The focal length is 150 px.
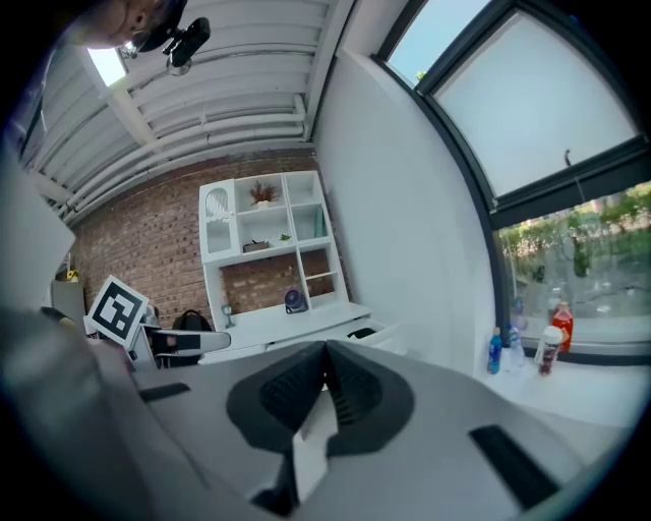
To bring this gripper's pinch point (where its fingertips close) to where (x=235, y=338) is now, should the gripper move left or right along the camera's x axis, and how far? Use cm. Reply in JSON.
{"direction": "left", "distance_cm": 52.9}

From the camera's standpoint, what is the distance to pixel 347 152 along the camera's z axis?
1044 mm

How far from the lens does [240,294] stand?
1254mm

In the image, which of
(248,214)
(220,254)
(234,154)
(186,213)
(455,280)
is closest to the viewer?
(455,280)

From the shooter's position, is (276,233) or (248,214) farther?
(276,233)

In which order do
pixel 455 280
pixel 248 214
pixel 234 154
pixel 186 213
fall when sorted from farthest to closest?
pixel 234 154 → pixel 186 213 → pixel 248 214 → pixel 455 280

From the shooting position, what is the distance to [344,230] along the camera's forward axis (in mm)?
1391

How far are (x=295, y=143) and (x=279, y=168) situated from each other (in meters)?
0.445

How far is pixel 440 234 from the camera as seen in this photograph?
0.523 m

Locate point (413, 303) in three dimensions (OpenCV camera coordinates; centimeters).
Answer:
(46.5, 22.7, 73.3)

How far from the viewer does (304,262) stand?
143.0 centimetres

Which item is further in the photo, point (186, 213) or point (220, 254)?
point (186, 213)

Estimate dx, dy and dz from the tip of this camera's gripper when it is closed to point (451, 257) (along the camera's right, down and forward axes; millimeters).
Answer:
(492, -64, 390)

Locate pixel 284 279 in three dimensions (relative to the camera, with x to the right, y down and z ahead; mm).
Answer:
(-376, 169, 1371)

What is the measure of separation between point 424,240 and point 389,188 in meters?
0.346

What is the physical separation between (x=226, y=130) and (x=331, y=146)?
1105 millimetres

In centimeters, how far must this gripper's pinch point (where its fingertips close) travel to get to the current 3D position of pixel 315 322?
80.0

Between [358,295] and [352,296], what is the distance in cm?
13.3

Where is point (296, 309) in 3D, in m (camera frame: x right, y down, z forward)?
(-0.225, 0.381, 1.154)

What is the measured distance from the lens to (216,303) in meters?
0.986

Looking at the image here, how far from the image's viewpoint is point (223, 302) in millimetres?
1109

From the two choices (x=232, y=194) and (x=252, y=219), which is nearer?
(x=232, y=194)

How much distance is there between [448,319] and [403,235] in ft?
1.471

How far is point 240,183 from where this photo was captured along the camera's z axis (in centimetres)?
111.5

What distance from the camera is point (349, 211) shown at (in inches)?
48.53

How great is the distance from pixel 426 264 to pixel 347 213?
81.8 cm

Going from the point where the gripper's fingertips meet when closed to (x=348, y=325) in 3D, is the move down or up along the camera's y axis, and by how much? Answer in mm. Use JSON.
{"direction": "down", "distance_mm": 295}
